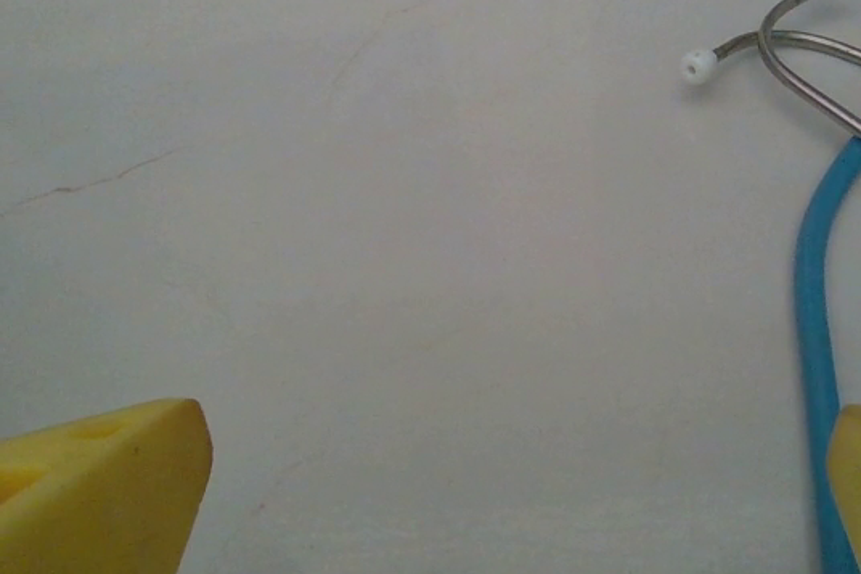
Q: Test item: indicate whether the blue-tubed stethoscope at (816,306) is located left or right of the gripper.
A: Right.
Q: what depth is the blue-tubed stethoscope at (816,306) at
Use millimeters. A rough figure will do.
A: 168 millimetres.
